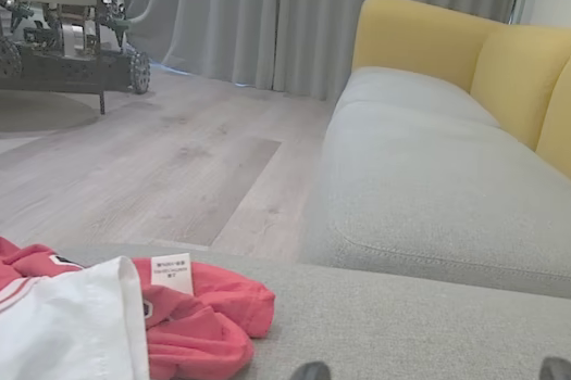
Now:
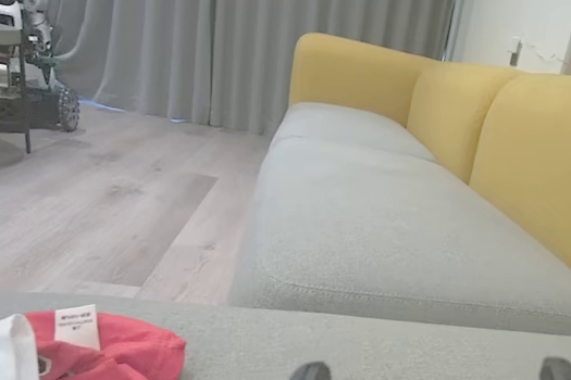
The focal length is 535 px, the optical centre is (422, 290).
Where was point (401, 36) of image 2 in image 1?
out of view
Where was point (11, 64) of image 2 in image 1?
[86, 26]
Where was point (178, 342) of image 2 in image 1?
[268, 294]
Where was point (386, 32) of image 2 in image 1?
out of view
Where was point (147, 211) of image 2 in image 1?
[214, 172]
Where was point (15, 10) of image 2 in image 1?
out of view
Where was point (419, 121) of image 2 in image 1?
[484, 86]
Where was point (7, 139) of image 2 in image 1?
[82, 100]
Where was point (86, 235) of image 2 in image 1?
[158, 194]
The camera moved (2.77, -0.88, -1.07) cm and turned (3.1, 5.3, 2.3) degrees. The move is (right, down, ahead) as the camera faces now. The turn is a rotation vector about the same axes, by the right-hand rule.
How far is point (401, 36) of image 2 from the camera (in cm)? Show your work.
Match in image 1: out of view, so can't triangulate
Estimated depth ≈ 334.5 cm
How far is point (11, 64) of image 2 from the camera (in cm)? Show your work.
Match in image 1: (86, 26)
Lens distortion: too large to triangulate
Estimated depth ≈ 222.3 cm
